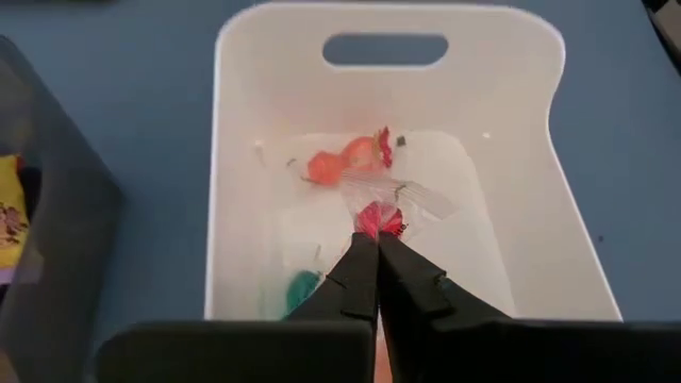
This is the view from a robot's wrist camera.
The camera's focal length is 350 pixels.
In this image, the depth of the spot at (595, 43) is roughly 26.0 cm.
The distance from the camera to the spot at (459, 207) comes out to 18.9 cm.
The estimated depth of the spot at (169, 236) from the camera is 16.9 cm.
